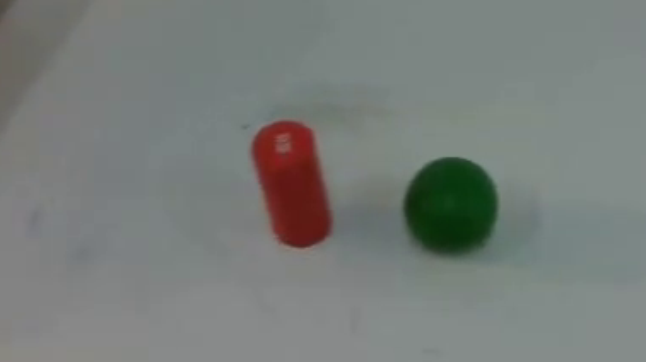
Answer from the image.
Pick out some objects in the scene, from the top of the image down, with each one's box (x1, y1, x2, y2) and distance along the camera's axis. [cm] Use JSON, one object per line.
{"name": "red cylinder", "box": [251, 121, 332, 248], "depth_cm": 45.2}
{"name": "green ball", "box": [403, 157, 499, 254], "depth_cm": 46.0}

